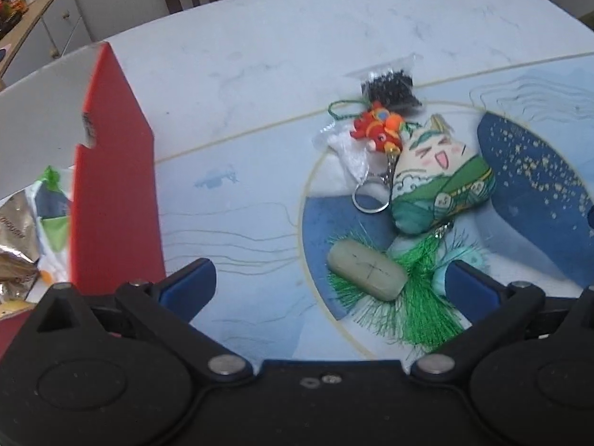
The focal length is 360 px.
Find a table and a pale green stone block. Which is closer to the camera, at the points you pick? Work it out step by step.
Table: at (269, 55), depth ≈ 37.0 cm
Pale green stone block: at (368, 274), depth ≈ 20.5 cm
Depths: 20.5 < 37.0
Answer: pale green stone block
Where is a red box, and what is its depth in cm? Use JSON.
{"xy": [112, 189], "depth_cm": 17.7}
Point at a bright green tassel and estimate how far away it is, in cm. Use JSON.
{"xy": [412, 307], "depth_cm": 20.5}
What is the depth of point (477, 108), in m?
0.314
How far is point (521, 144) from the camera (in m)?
0.286
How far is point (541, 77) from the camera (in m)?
0.349
